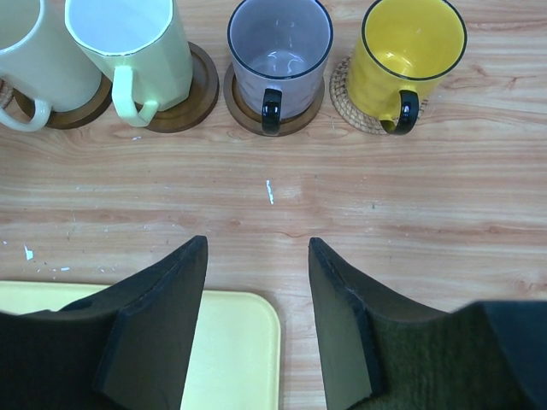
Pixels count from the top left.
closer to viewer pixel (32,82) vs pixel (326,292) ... pixel (326,292)
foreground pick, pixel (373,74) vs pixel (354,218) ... pixel (373,74)
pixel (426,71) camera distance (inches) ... 13
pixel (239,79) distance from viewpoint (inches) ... 12
